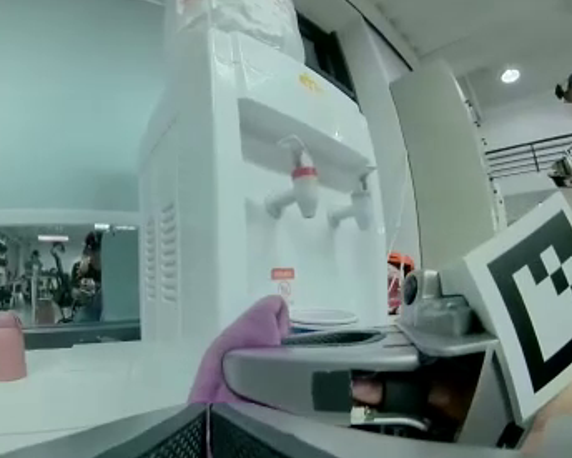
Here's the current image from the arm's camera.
**How much farther off is the dispenser near (251, 175) than pixel (173, 443)?
[A] 20.7 cm [B] 36.0 cm [C] 11.9 cm**
A

**How much farther off is pixel (313, 92) than the cloth near (225, 347)?
[A] 18.1 cm [B] 11.6 cm**
A

**How much farther off is pixel (416, 252) than pixel (187, 253)?
[A] 36.9 cm [B] 125.3 cm [C] 68.0 cm**
B

**How much farther off is pixel (358, 89) than pixel (423, 298)?
[A] 483.4 cm [B] 104.1 cm [C] 173.6 cm [D] 289.7 cm**
C

**Distance of pixel (421, 253) from the lens?
[A] 303.7 cm [B] 146.8 cm [C] 102.0 cm [D] 211.1 cm**
B

**Taking depth into account, what's the distance between pixel (187, 253) and the dispenser near (251, 175)?
[A] 18.1 cm [B] 31.2 cm [C] 10.5 cm [D] 53.6 cm**
C

**What's the length of the vector from pixel (416, 252) to the cloth near (225, 347)?
[A] 456.1 cm [B] 155.5 cm [C] 222.6 cm [D] 318.7 cm**
B

